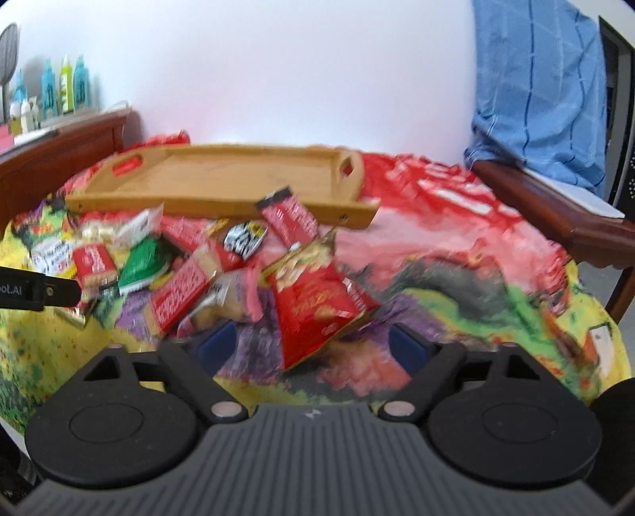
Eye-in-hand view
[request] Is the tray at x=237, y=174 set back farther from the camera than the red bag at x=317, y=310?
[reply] Yes.
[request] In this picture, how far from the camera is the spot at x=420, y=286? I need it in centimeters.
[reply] 22.3
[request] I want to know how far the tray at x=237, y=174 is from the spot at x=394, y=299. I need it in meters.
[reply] 0.280
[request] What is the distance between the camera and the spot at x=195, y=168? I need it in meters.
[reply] 0.417
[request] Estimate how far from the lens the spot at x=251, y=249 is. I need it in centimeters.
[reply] 23.4
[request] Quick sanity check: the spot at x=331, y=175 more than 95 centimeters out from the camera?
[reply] No.
